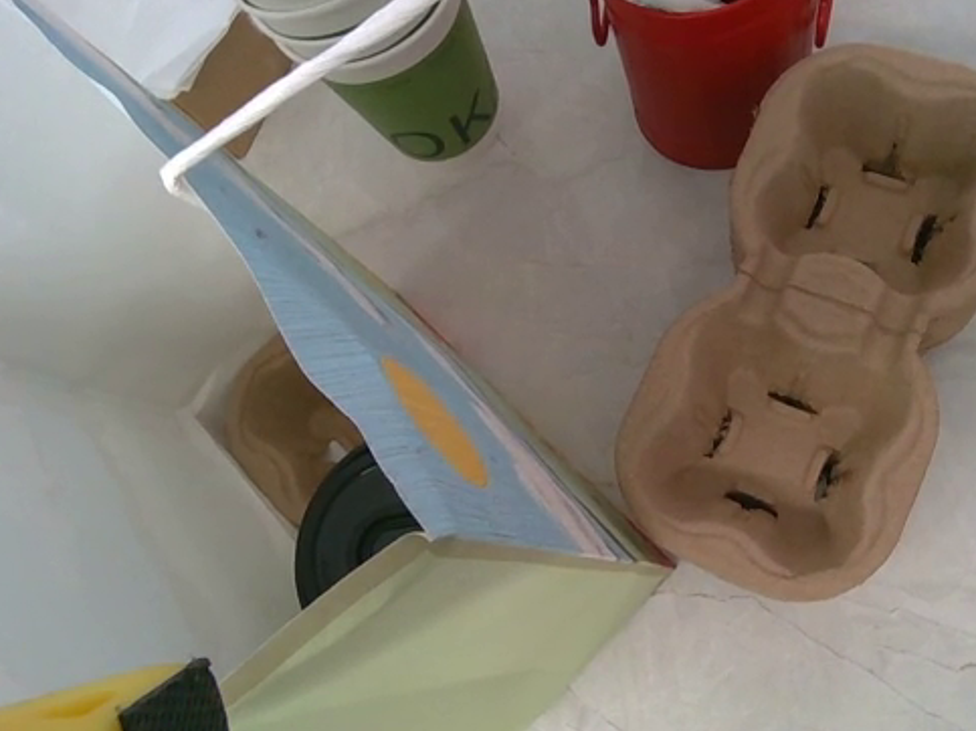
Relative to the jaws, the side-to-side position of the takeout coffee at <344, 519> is 8.8 cm to the left.
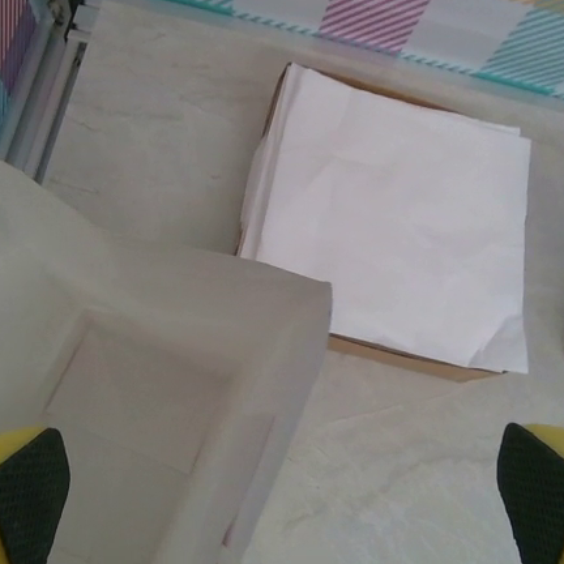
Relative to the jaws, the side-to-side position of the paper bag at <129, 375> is 10.7 cm to the left.
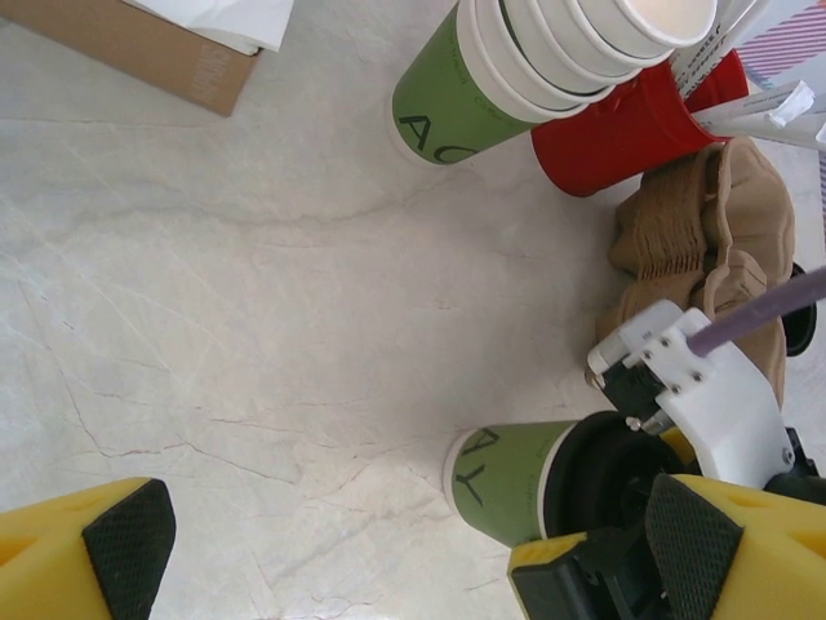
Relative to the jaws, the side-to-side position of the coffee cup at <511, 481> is 5.2 cm to the right.
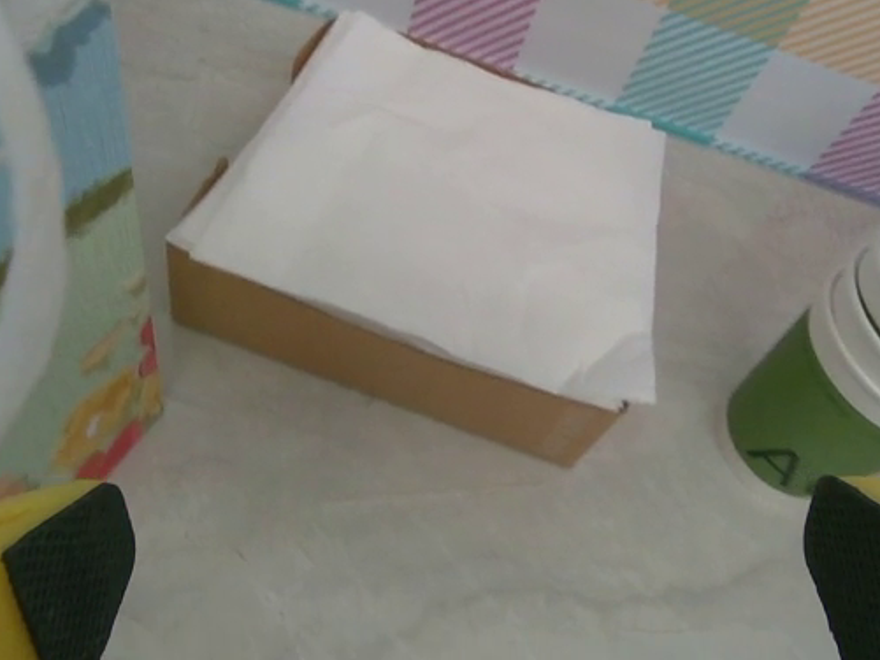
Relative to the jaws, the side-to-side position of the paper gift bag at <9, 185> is 9.8 cm to the left.
